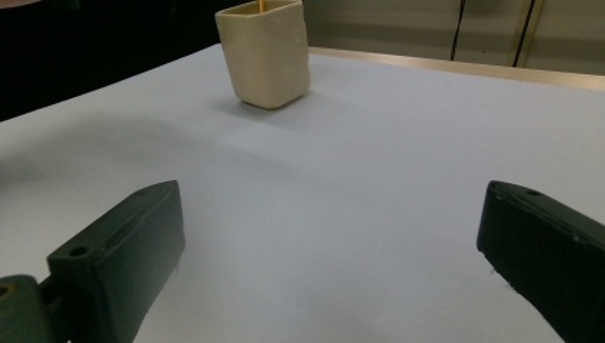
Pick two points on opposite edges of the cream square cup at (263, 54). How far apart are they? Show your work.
Real span ≈ 10.0 cm
Edge pixels: (227, 63), (308, 44)
Apparent span = √((308 - 227)² + (63 - 44)²) = 83 px
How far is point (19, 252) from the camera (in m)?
0.24
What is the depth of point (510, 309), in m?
0.16
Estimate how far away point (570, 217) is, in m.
0.07
